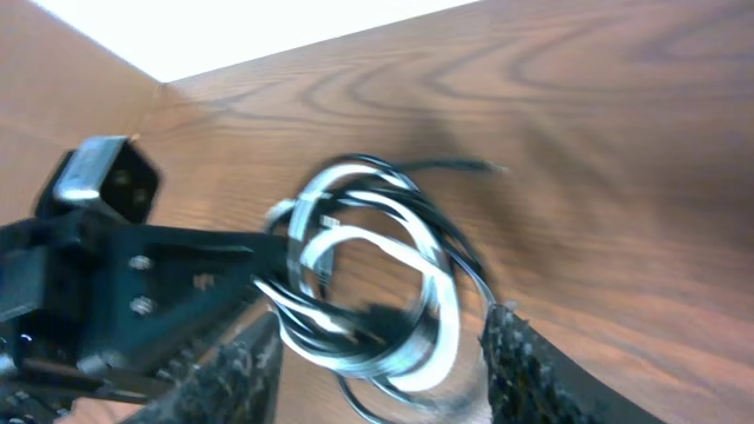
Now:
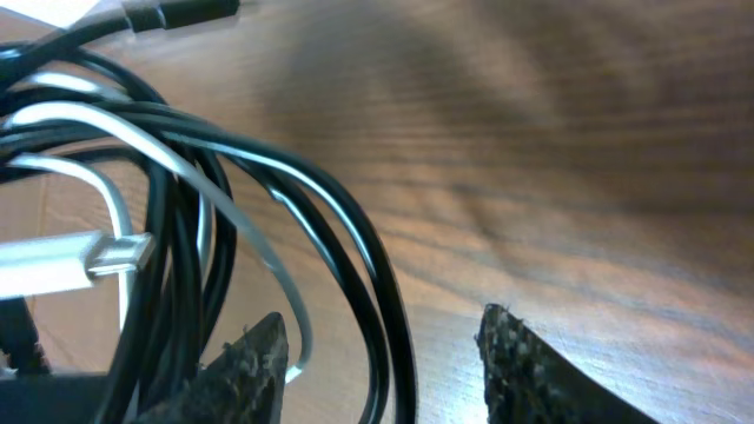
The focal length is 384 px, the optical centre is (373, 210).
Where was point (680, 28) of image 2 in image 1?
[629, 198]
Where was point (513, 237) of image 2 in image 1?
[532, 293]
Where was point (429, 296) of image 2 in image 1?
[473, 324]
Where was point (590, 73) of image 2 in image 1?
[584, 210]
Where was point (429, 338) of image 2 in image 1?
[470, 351]
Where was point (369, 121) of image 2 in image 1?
[443, 209]
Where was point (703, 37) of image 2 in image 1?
[639, 205]
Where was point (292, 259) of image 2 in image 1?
[368, 291]
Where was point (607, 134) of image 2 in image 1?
[590, 243]
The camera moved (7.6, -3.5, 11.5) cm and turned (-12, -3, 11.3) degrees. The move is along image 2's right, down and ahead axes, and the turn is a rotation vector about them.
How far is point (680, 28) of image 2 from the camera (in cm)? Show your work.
Match in image 1: (629, 198)
Lens distortion: small
With the camera's turn undone = (629, 198) rotated by (12, 3, -11.3) degrees = (655, 57)
Disparity in y = 57 - 28 = 29 px
Pixels from centre = 57 - 210 = -153 px
Depth = (focal length * move down - pixels from centre * move ahead) / disparity = (384 * (-3.5) - (-153) * 11.5) / 29 = (-1344 - (-1759.5)) / 29 = 415.5 / 29 = 14.3 cm
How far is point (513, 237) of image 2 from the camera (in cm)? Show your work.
Match in image 1: (532, 293)
Lens distortion: small
With the camera's turn undone = (532, 293) rotated by (12, 3, -11.3) degrees = (559, 178)
Disparity in y = 178 - 237 = -59 px
Pixels from centre = 178 - 210 = -32 px
Depth = (focal length * move down - pixels from centre * move ahead) / disparity = (384 * (-3.5) - (-32) * 11.5) / (-59) = (-1344 - (-368)) / (-59) = -976 / (-59) = 16.5 cm
